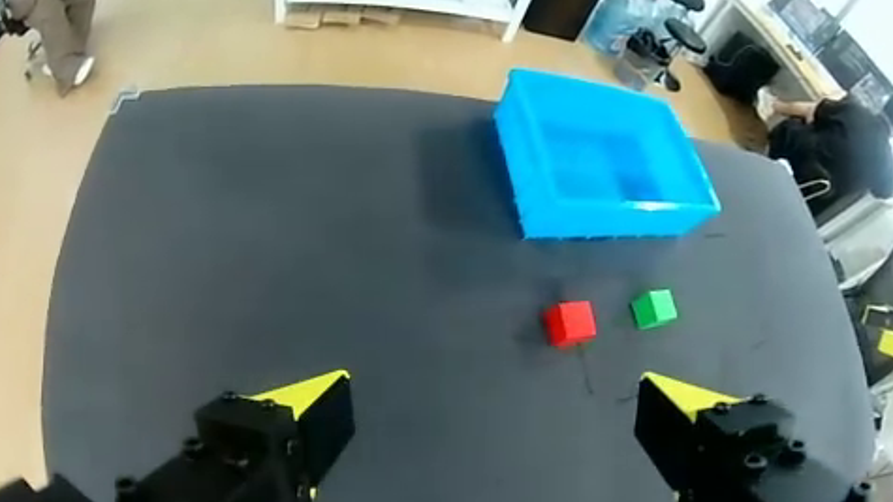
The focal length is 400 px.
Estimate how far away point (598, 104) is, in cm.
43.8
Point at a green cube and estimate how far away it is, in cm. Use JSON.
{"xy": [653, 309], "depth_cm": 34.7}
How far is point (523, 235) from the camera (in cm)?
37.0
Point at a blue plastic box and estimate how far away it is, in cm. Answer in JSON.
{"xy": [602, 160], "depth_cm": 45.7}
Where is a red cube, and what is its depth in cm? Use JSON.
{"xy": [570, 320], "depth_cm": 31.0}
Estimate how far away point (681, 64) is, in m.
2.422
